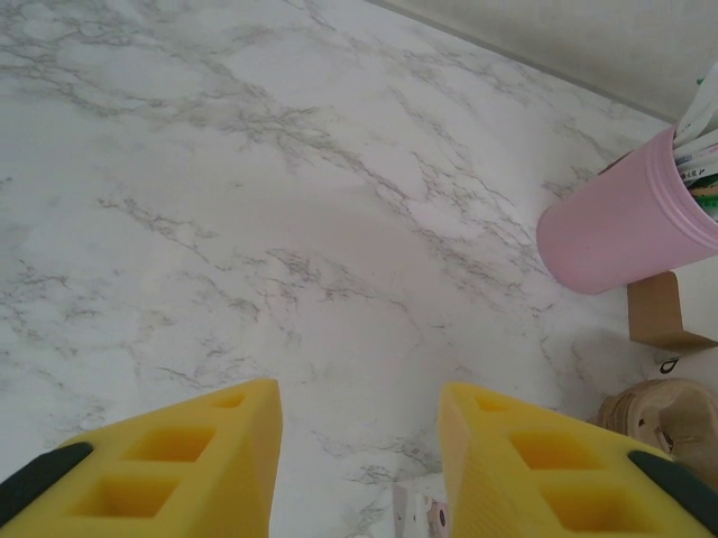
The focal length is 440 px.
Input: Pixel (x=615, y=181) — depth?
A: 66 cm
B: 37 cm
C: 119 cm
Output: B
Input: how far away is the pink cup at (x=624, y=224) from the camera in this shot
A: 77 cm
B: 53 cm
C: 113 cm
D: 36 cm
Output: D
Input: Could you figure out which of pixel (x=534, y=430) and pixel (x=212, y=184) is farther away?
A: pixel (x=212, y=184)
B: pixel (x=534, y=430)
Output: A
